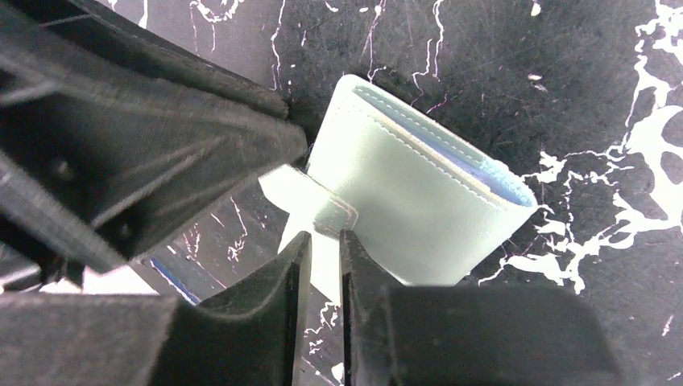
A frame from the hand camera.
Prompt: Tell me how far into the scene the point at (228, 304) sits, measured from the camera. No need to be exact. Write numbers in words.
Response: Seven centimetres.

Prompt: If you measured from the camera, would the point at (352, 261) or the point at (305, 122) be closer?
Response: The point at (352, 261).

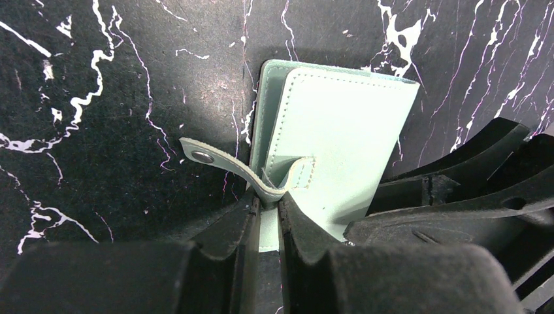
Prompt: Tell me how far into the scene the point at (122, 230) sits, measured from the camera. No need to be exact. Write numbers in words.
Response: Thirteen centimetres.

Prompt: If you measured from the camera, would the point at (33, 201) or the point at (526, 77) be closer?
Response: The point at (33, 201).

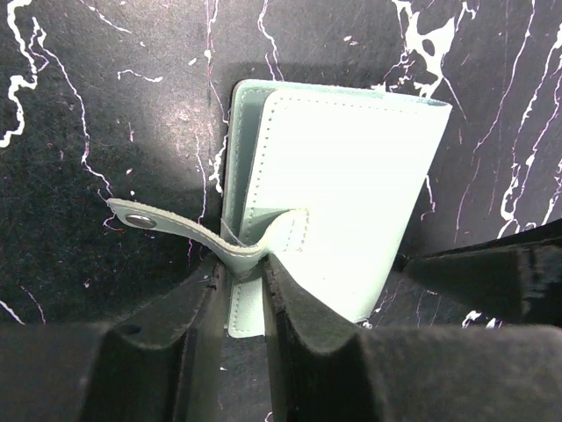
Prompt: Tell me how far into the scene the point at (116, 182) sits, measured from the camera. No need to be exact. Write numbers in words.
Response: Twelve centimetres.

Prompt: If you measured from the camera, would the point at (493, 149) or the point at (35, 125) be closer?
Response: The point at (35, 125).

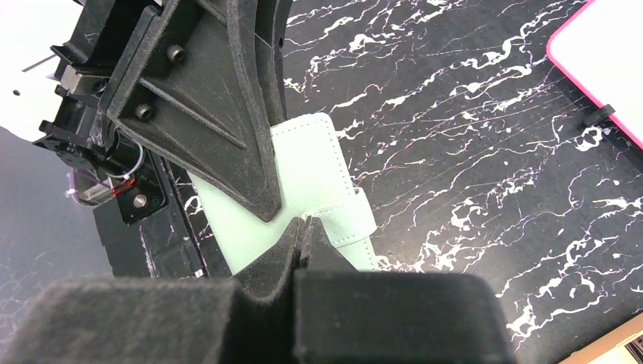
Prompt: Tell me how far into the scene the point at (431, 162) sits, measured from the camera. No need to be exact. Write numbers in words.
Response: Forty-four centimetres.

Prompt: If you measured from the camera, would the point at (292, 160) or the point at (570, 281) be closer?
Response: The point at (292, 160).

